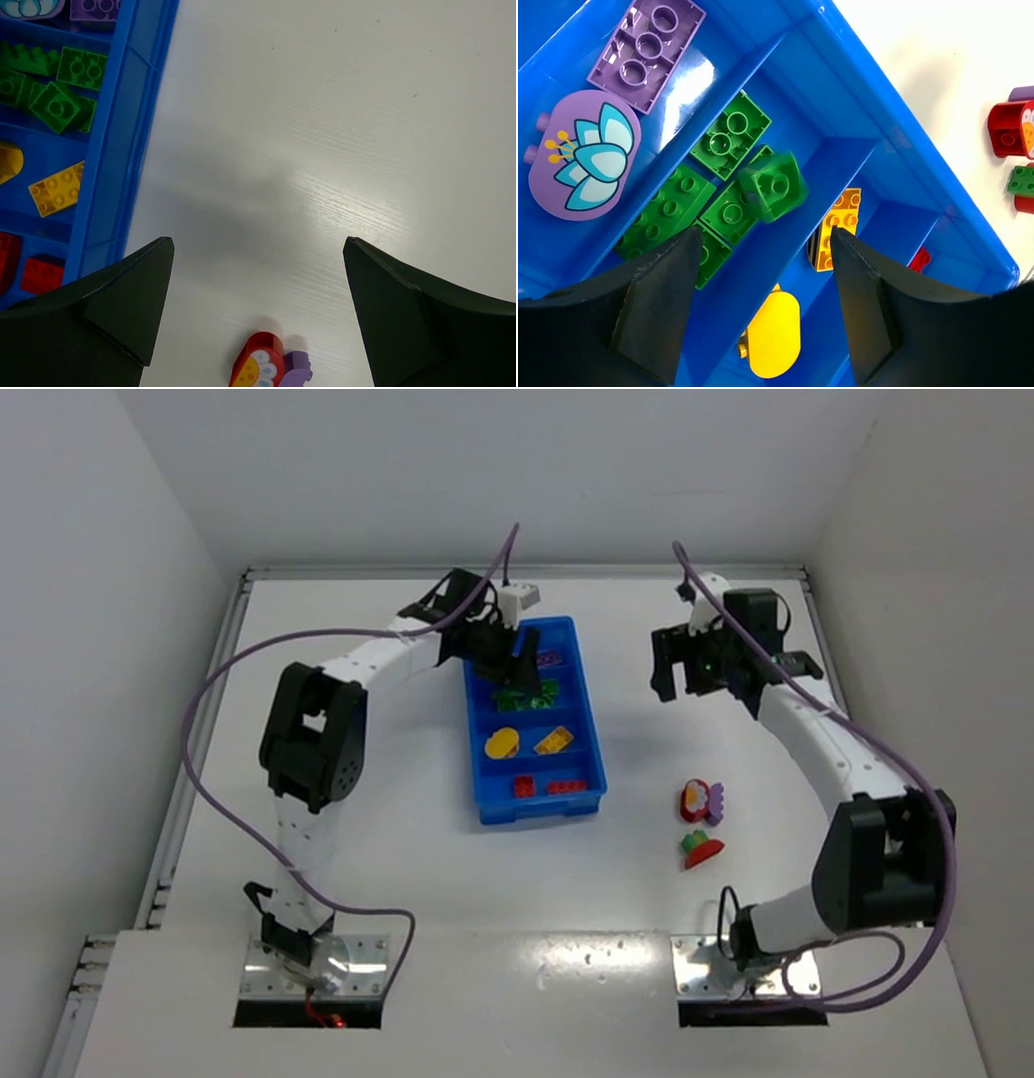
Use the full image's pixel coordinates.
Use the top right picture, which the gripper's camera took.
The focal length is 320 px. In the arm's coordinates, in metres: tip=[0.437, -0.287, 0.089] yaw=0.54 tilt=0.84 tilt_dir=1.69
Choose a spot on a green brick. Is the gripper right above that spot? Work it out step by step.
Green brick: at (774, 185)
Going straight down, the gripper lands at: (730, 212)
Gap right in the picture ≈ 0.023 m
Gap up in the picture ≈ 0.018 m
Picture right, in the arm's axes = (cos(yaw), sin(yaw)) = (cos(0.54), sin(0.54)) = (0.858, 0.514)
Picture up, in the arm's axes = (-sin(yaw), cos(yaw)) = (-0.514, 0.858)
Move = gap right · picture right + gap up · picture up = 0.023 · (0.858, 0.514) + 0.018 · (-0.514, 0.858) = (0.010, 0.027) m
New position = tip + move = (0.437, -0.287) + (0.010, 0.027) = (0.447, -0.260) m
Distance to move = √(0.010² + 0.027²) = 0.029 m
Lined up (within 0.02 m)? 0.029 ≥ 0.02, so no
